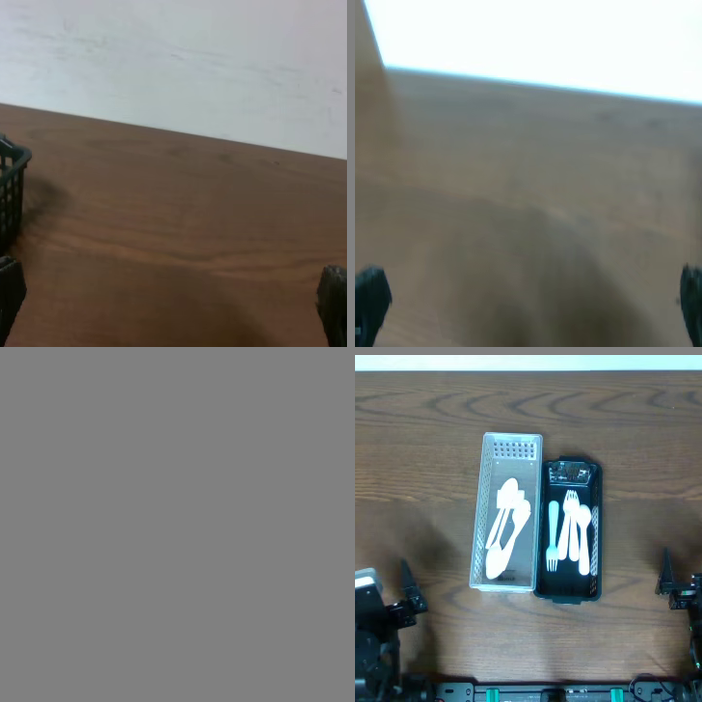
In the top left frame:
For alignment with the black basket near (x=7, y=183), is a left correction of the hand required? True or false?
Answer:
True.
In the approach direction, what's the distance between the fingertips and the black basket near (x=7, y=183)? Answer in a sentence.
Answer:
The approach depth from the fingertips to the black basket near (x=7, y=183) is about 170 millimeters.
